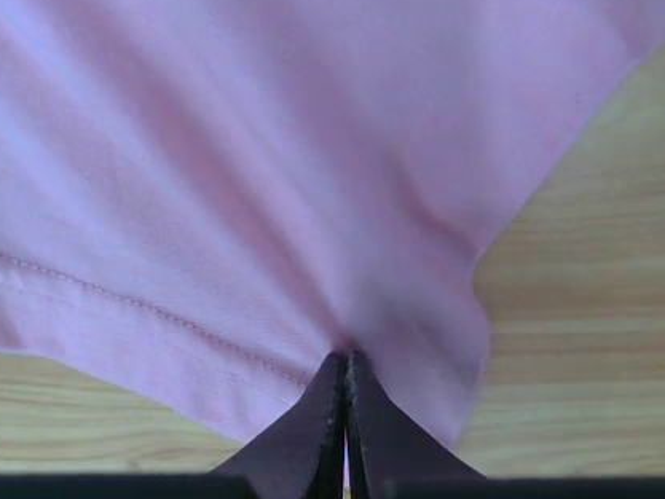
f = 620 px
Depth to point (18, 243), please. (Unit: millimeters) 147 millimeters, roughly.
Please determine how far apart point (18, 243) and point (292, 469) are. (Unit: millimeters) Straight line: 100 millimeters.
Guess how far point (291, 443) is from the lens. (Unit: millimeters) Looks like 91 millimeters.
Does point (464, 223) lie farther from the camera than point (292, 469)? Yes
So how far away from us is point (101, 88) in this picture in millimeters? 129 millimeters.
